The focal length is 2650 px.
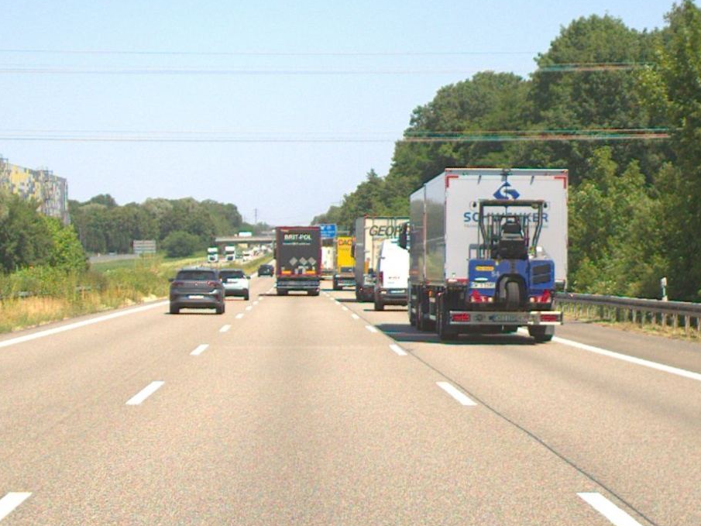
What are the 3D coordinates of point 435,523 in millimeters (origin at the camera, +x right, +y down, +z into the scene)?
(517, 1562, 16012)

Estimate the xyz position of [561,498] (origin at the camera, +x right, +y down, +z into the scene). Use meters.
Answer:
(1.41, 1.56, 17.73)

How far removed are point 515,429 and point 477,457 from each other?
13.6 ft

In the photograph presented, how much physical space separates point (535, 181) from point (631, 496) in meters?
36.5

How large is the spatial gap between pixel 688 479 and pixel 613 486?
74cm

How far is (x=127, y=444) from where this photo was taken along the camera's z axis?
2299 cm

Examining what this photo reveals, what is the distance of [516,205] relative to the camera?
177 feet

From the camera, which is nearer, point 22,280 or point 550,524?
point 550,524

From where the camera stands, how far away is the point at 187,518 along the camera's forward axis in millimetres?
16067

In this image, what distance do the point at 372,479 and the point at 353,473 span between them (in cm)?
48

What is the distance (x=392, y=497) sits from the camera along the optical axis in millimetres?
17677

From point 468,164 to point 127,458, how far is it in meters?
33.3

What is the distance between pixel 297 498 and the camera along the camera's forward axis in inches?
695

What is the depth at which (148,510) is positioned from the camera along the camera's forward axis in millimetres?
16707

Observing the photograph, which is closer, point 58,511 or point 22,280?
point 58,511

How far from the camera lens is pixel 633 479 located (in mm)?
19316

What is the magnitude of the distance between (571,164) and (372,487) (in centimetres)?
3610

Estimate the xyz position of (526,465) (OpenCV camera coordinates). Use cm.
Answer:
(137, 156, 2058)

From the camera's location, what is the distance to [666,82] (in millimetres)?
75310

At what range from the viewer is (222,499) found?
1751 cm
